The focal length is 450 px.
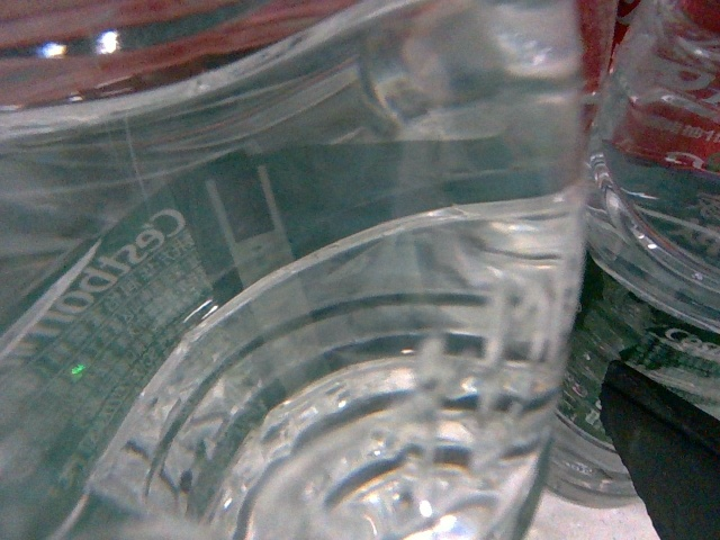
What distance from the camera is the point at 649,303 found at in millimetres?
89

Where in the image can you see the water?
(339, 339)

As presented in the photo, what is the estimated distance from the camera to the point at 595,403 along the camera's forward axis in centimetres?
9.3

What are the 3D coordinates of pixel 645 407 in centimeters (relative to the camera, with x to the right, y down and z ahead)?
(5.2, 2.4, 8.3)

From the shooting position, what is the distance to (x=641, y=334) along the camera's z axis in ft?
0.305

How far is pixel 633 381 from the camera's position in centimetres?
8.8

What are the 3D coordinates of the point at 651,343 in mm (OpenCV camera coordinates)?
(60, 13, 93)

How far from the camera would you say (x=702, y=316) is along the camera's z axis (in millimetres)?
86

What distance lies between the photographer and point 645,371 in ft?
0.321

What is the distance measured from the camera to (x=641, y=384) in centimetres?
8.7

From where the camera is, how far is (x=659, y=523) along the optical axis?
81mm
